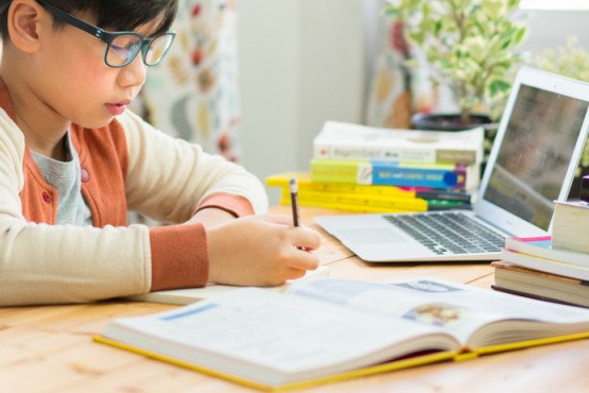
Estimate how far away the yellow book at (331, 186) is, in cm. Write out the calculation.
Edge pixels: (266, 178), (415, 191)
Actual size ≈ 25.7 cm
Apparent size = sqrt((415 - 266)^2 + (191 - 178)^2) = 150 px
Focal length ≈ 1040 px
Depth = focal length * actual size / apparent size = 1040 * 25.7 / 150 = 178.2 cm
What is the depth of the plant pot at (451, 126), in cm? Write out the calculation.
Edge pixels: (411, 118), (485, 163)
Actual size ≈ 16.9 cm
Apparent size = sqrt((485 - 411)^2 + (163 - 118)^2) = 87 px
Depth = focal length * actual size / apparent size = 1040 * 16.9 / 87 = 202.0 cm
